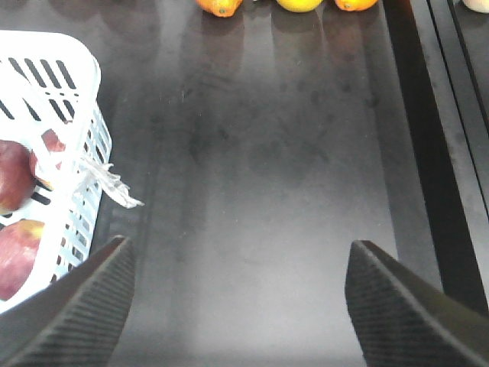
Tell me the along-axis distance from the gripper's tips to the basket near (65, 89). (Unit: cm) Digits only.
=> 33.9
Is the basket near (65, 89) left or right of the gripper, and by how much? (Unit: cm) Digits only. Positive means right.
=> -20.0
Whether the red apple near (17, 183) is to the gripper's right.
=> No
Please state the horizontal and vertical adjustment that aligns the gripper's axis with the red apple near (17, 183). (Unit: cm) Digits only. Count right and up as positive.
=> -24.5, -9.4
